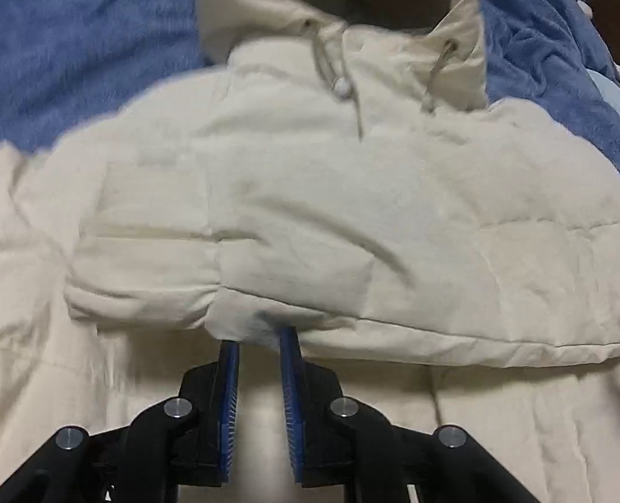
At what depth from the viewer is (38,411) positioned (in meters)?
0.109

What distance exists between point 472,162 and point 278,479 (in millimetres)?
239

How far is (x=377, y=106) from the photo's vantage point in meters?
0.254

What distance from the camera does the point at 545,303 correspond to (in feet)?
0.595

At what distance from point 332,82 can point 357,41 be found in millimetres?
57

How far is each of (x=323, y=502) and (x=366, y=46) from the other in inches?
12.67

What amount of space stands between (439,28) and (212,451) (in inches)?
13.05

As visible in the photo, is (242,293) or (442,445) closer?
(442,445)

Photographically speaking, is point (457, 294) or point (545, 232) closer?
point (457, 294)

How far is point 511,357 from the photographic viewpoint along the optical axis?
15.7 centimetres

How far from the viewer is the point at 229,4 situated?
0.246 m

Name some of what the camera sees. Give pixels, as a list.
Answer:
- cream hooded padded jacket [320, 200]

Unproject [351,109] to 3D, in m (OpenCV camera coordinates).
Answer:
(0.033, -0.106, 0.252)

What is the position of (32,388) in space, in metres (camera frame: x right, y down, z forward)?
(-0.122, 0.063, 0.114)

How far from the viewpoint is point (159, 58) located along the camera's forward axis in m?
0.314

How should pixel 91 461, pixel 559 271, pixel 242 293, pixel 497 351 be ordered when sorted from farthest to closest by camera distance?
pixel 559 271 > pixel 497 351 > pixel 242 293 > pixel 91 461

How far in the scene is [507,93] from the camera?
376mm

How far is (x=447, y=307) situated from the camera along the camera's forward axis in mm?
156
